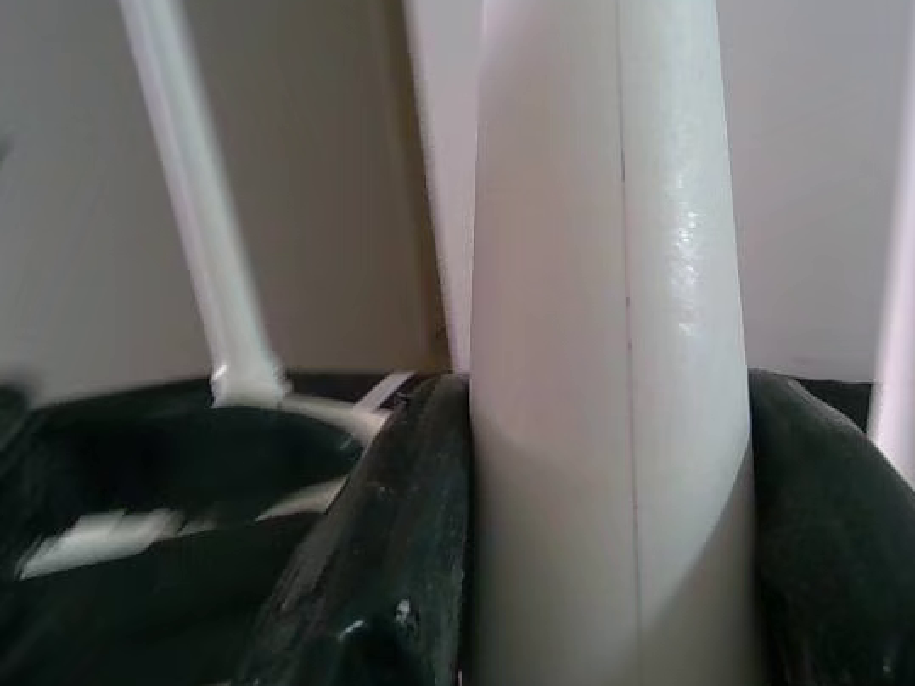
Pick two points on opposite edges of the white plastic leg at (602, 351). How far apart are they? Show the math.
Real size ~ 3.0 cm
Edges: (472, 351), (742, 351)
Size in the image = 742 - 472 = 270 px
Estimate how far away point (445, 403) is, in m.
0.078
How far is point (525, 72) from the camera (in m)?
0.079
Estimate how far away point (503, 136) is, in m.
0.081
